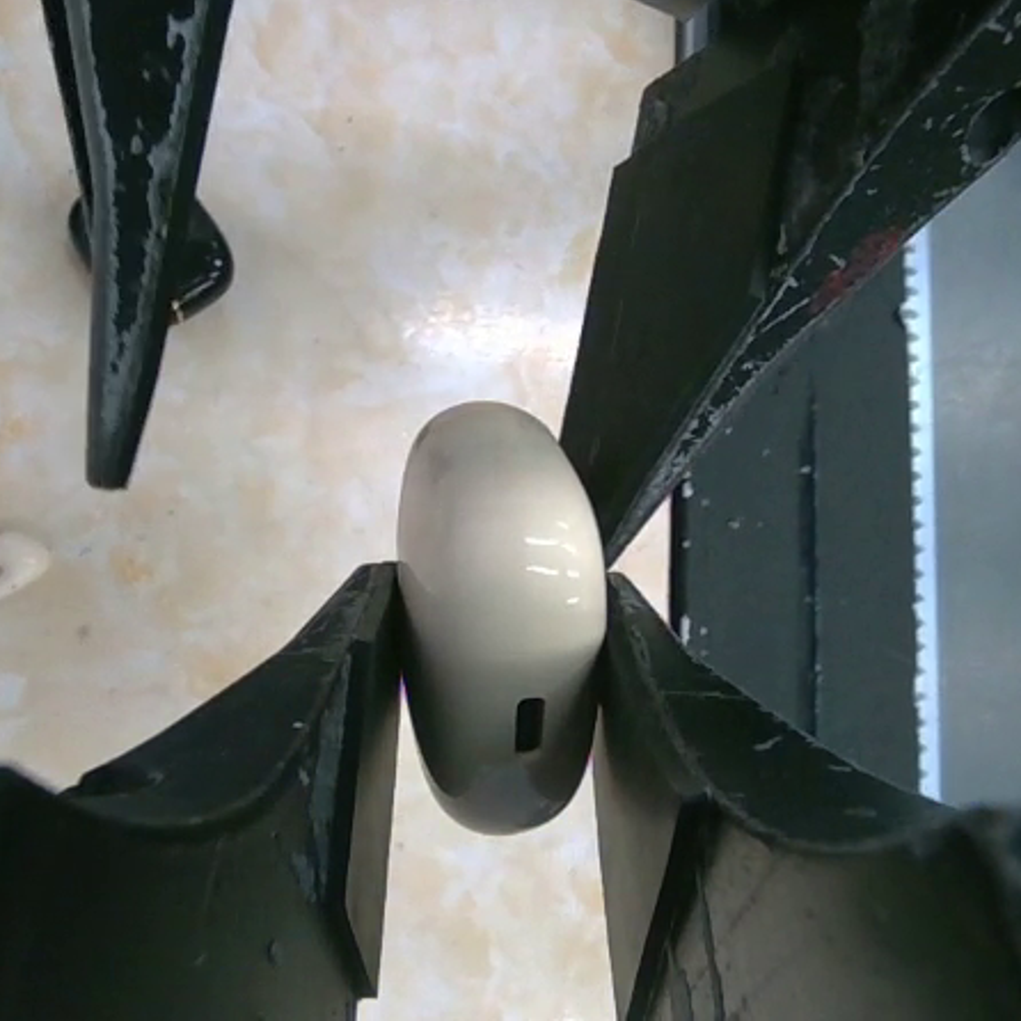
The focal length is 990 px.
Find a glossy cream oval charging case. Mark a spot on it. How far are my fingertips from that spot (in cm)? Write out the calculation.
Where the fingertips would meet: pixel (492, 600), depth ≈ 14.9 cm
Glossy cream oval charging case: pixel (500, 552), depth ≈ 10.9 cm
Ahead = object depth - fingertip depth = 10.9 - 14.9 = -4.0 cm
Right of the fingertips ≈ 0.1 cm
Down from the fingertips ≈ -1.0 cm
Total distance = √(ahead² + right² + down²) = √((-4.0)² + 0.1² + (-1.0)²) = 4.1 cm
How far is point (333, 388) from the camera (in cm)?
37.0
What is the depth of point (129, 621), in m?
0.337
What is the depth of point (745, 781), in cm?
7.5
